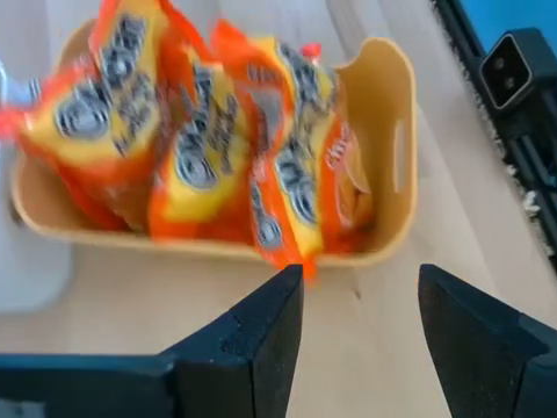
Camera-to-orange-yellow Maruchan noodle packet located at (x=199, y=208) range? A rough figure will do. 8 in
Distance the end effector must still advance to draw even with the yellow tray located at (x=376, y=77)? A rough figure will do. 6 in
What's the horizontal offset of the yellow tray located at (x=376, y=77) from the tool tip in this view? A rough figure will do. 1 in to the right
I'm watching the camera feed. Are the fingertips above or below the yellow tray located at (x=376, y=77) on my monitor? below
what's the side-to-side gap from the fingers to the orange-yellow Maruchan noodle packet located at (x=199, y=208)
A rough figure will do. 3 in to the left
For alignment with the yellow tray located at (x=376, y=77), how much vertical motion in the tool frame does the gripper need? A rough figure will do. 2 in up
